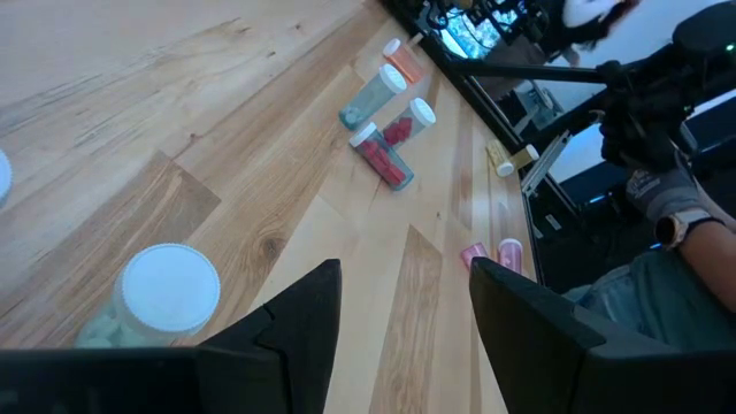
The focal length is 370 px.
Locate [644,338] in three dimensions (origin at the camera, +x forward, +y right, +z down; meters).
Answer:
(0.062, 0.046, 0.021)

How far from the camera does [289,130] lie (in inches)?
10.92

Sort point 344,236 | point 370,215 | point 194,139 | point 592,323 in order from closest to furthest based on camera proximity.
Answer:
point 592,323, point 194,139, point 344,236, point 370,215

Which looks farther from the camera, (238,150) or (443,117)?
(443,117)

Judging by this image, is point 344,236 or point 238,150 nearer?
point 238,150

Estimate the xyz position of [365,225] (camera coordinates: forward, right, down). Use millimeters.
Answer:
(286, -5, 12)

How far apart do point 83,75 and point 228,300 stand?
0.132 meters

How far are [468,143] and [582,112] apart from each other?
26.3cm

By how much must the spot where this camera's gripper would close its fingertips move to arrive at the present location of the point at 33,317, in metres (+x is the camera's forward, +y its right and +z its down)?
(0.017, -0.126, 0.018)

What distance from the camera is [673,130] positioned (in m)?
0.488

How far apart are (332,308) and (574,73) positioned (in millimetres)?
702

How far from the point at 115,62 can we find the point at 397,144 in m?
0.213

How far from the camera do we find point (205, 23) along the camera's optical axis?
0.268m

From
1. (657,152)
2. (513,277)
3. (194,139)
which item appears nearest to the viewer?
(513,277)

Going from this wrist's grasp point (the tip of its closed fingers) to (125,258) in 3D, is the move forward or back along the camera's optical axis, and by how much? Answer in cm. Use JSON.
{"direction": "forward", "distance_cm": 4.7}

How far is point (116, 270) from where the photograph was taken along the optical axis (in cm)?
15.1

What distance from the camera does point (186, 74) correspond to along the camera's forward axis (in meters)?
0.231

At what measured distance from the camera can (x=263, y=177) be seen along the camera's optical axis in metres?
0.235

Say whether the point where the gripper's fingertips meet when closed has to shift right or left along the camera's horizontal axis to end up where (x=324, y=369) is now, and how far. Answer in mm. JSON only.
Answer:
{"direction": "left", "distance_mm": 21}

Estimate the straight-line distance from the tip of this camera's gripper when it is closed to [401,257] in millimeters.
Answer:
192

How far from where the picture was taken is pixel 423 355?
10.28 inches

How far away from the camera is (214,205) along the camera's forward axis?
20.0cm

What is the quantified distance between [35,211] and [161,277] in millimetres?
84

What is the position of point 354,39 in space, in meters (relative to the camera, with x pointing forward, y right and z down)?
(0.455, -0.021, -0.210)

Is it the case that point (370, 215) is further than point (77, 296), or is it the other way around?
point (370, 215)

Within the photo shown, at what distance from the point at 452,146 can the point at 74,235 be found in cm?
45.0

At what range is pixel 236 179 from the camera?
0.219m
